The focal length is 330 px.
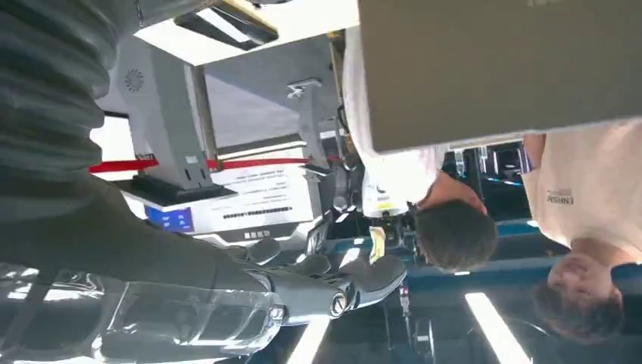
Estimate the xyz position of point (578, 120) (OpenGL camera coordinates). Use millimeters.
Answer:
(204, 50, -257)

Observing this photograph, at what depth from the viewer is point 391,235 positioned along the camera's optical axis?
2.29m

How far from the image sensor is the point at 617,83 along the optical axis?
0.26 metres

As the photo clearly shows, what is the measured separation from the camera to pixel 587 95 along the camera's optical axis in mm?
260

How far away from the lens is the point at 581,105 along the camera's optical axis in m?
0.26

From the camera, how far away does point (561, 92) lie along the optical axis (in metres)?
0.27

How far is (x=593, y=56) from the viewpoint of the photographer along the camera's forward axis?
26.6 centimetres

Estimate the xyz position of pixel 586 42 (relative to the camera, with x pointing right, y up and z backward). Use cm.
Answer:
(22.0, 11.8, -26.9)

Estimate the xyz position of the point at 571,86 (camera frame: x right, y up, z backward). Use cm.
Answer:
(20.4, 8.0, -26.4)

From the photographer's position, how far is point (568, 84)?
0.869 feet

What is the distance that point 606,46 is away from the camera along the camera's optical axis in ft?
0.87

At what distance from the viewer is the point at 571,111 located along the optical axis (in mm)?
260
